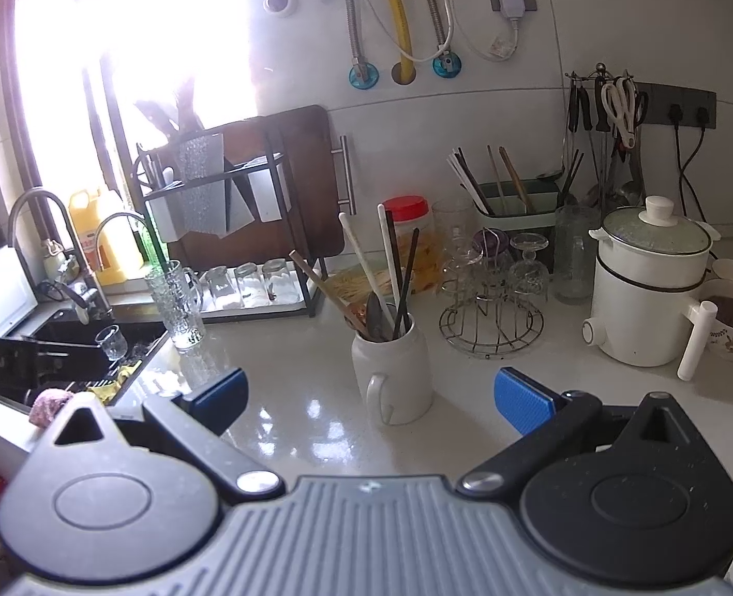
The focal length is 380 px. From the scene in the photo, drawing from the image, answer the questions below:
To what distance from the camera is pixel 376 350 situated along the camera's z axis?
406mm

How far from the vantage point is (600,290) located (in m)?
0.452

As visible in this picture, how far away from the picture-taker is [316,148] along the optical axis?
68.0 cm

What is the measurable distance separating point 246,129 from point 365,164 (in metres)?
0.245

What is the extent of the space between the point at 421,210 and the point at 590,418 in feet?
2.052

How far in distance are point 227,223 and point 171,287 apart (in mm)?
159

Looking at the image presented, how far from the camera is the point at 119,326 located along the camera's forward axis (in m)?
0.835

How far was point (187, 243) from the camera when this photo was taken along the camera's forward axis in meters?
0.756

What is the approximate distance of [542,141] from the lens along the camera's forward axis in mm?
641

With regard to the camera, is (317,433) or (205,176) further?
(205,176)

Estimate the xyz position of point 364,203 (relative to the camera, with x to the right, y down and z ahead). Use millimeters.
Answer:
(-3, -191, 756)

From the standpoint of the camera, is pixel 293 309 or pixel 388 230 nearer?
pixel 388 230

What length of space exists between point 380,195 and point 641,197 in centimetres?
52.8

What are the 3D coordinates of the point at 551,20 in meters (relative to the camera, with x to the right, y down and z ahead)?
(0.346, -0.512, 0.512)

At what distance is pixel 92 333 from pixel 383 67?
3.230 ft

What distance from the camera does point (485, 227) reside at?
0.637 m

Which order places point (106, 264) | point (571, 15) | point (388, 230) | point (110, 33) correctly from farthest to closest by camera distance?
point (106, 264) > point (110, 33) > point (571, 15) > point (388, 230)

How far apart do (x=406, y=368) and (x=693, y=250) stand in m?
0.379

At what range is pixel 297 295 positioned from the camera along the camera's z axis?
77.0cm

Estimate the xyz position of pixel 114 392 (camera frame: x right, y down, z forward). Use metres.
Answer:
(-0.555, 0.216, 0.692)

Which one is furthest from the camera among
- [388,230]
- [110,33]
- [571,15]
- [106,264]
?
[106,264]

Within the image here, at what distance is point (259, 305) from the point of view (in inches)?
29.09

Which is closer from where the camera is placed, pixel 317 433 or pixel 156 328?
pixel 317 433
